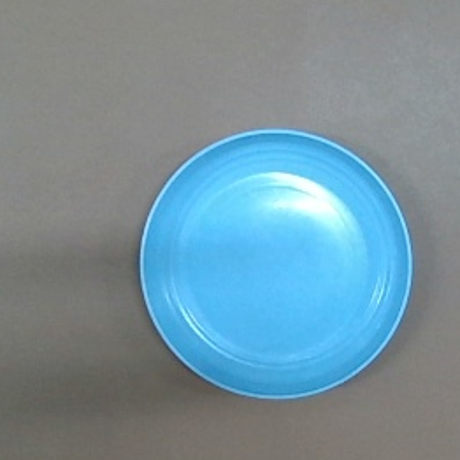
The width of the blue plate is 19.8 cm.
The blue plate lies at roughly 51.2 cm from the camera.
